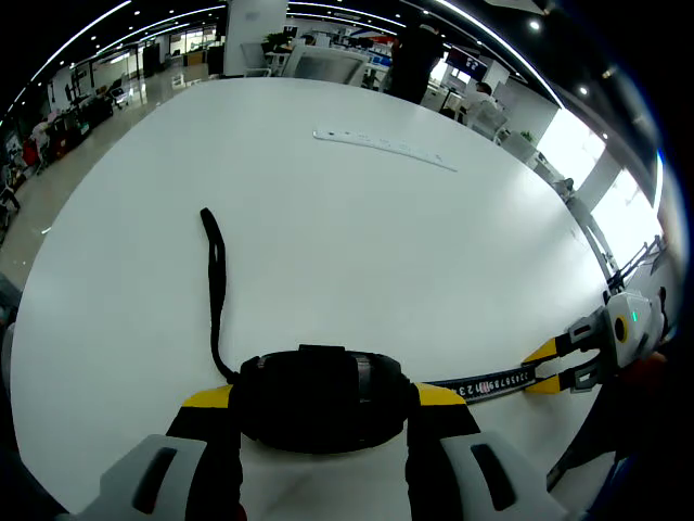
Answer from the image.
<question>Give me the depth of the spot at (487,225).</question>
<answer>30 centimetres</answer>
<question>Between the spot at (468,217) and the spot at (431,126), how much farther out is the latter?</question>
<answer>20 centimetres</answer>
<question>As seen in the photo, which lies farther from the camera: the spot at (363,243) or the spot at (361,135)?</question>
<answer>the spot at (361,135)</answer>
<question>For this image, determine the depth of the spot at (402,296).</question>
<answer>21 centimetres</answer>
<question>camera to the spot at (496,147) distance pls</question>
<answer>61 centimetres</answer>
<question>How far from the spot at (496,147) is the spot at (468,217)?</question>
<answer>66 centimetres</answer>
